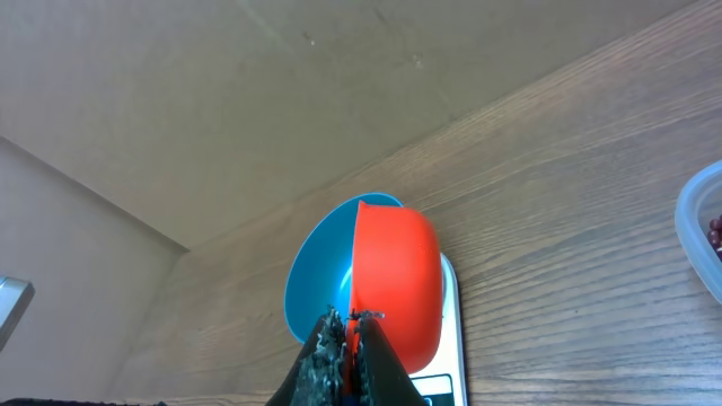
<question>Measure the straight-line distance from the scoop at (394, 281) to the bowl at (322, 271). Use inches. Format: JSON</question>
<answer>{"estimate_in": 13.3}</answer>
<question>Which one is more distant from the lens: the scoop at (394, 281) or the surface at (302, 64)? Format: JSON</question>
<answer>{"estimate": "surface at (302, 64)"}</answer>
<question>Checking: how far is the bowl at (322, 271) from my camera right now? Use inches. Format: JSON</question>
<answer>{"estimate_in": 17.0}</answer>
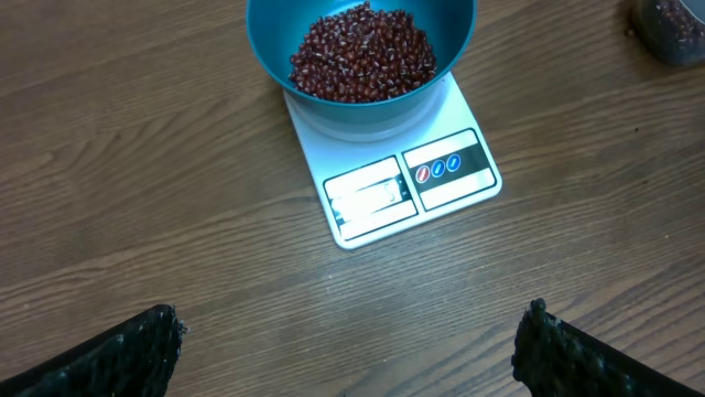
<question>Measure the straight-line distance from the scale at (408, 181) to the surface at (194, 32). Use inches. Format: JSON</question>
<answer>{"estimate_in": 11.4}</answer>
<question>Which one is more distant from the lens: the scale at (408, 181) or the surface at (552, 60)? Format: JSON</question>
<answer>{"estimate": "surface at (552, 60)"}</answer>
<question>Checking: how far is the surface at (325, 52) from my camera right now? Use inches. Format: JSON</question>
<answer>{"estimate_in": 12.4}</answer>
